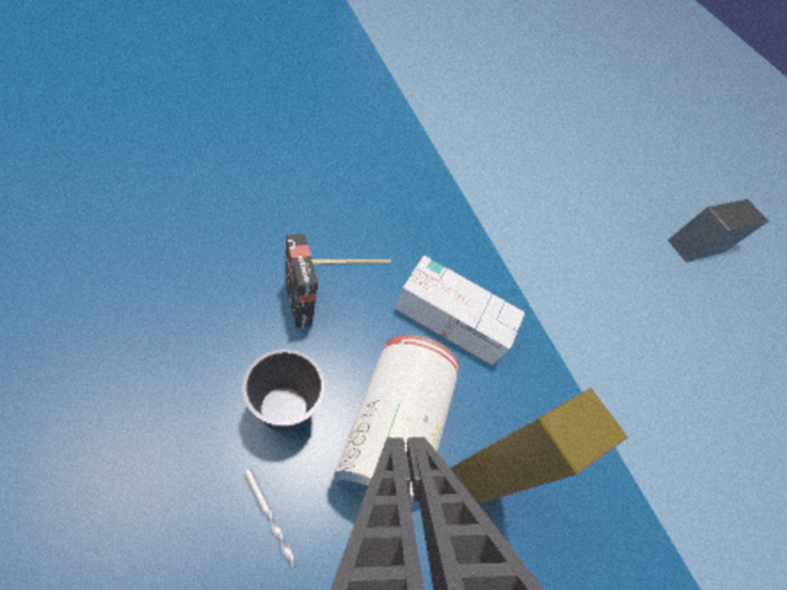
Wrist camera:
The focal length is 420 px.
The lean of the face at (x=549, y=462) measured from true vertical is 0 deg.
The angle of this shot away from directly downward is 36 deg.
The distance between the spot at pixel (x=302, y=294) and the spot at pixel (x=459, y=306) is 14.4 centimeters.
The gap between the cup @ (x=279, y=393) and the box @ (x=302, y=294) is 4.8 centimeters.
